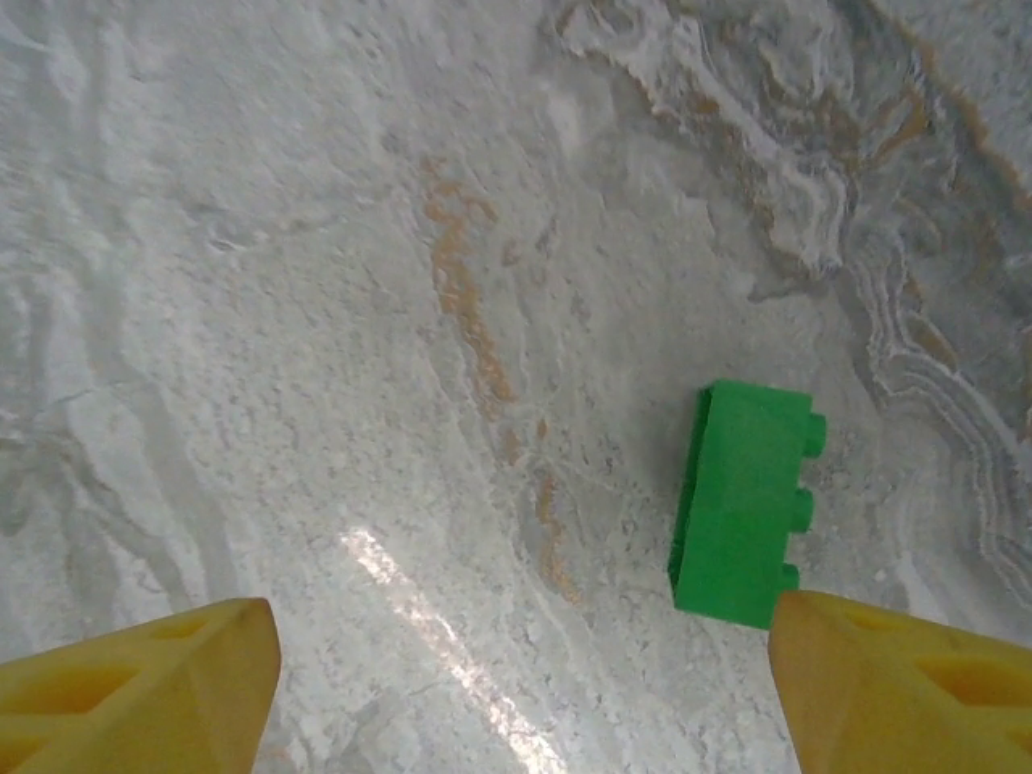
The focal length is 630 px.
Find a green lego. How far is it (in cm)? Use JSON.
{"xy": [744, 500], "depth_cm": 12.5}
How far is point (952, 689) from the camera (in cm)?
7.1
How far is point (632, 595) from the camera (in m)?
0.159
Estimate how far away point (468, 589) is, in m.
0.167
